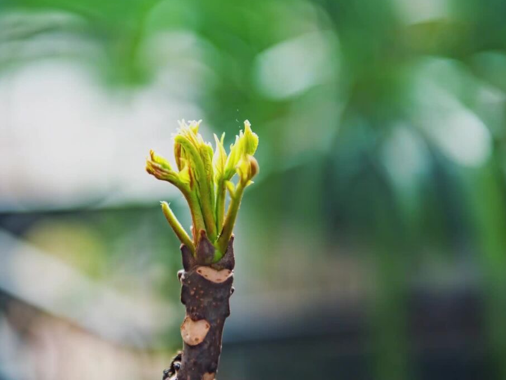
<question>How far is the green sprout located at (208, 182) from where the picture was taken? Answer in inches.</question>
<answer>14.2 in</answer>
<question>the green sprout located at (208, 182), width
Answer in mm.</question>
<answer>39 mm</answer>
